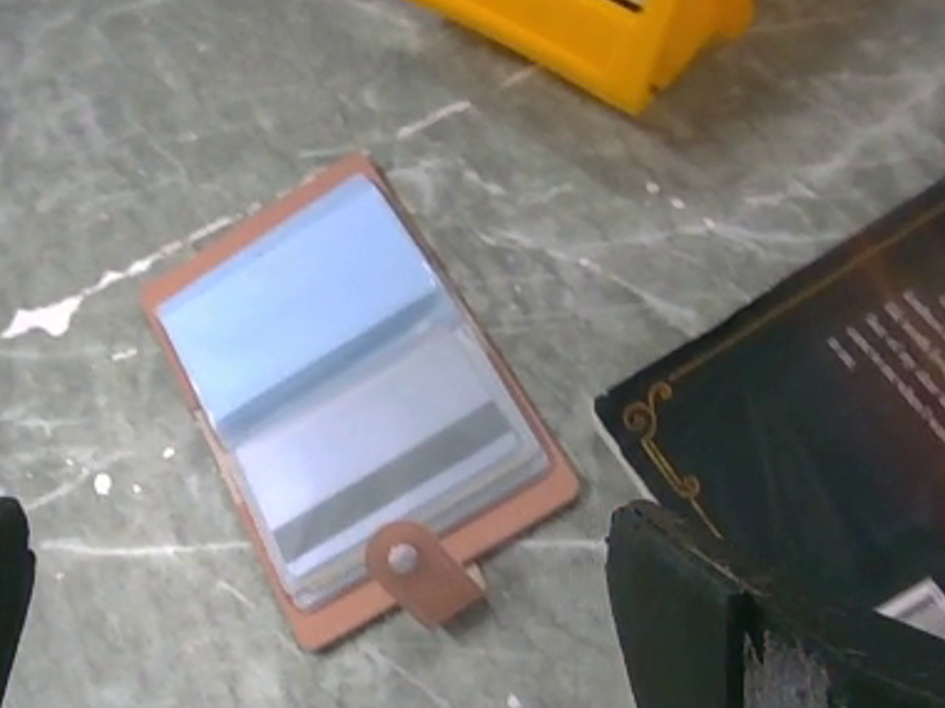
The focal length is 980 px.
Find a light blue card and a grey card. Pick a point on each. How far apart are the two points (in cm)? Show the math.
Light blue card: at (299, 319), depth ≈ 35.4 cm
Grey card: at (374, 468), depth ≈ 32.6 cm
Difference in the image plane ≈ 5.8 cm
Depth difference = 35.4 - 32.6 = 2.8 cm
Straight-line distance = sqrt(difference in the image plane^2 + depth difference^2) = sqrt(5.8^2 + 2.8^2) = 6.4 cm
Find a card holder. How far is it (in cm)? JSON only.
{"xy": [424, 580], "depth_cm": 28.8}
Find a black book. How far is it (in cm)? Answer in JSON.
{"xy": [933, 381], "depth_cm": 27.4}
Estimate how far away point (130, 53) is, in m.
0.443
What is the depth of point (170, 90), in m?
0.427
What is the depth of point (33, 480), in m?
0.380
